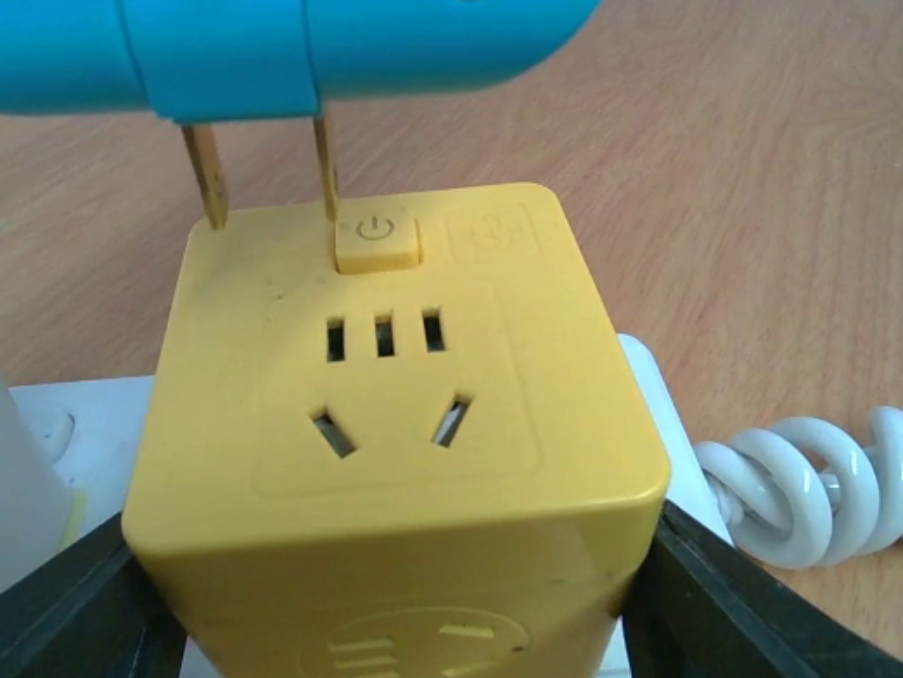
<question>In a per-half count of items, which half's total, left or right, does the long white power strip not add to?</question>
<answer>right</answer>
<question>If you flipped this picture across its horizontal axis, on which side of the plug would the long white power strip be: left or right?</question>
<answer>left</answer>
